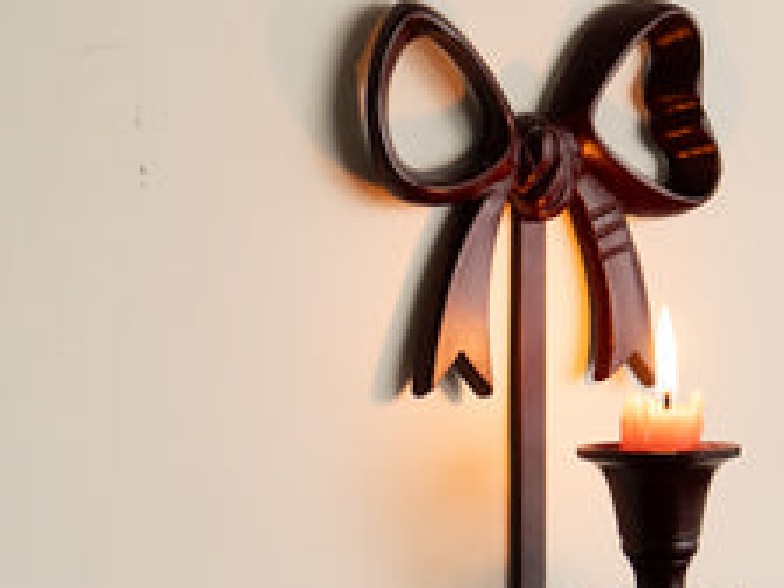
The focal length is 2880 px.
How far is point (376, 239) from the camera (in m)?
0.940
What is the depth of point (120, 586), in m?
0.882
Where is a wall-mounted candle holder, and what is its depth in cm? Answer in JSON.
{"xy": [617, 295], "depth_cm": 98.7}
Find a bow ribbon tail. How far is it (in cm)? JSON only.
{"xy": [614, 285], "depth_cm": 98.6}
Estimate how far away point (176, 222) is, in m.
0.893
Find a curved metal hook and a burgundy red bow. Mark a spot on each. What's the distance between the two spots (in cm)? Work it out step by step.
Curved metal hook: at (537, 568), depth ≈ 97.6 cm
Burgundy red bow: at (547, 173), depth ≈ 95.9 cm
Gap across the image ≈ 13.3 cm
Depth gap = 97.6 − 95.9 = 1.7 cm
Distance = √(gap across the image² + depth gap²) = √(13.3² + 1.7²) = 13.4 cm
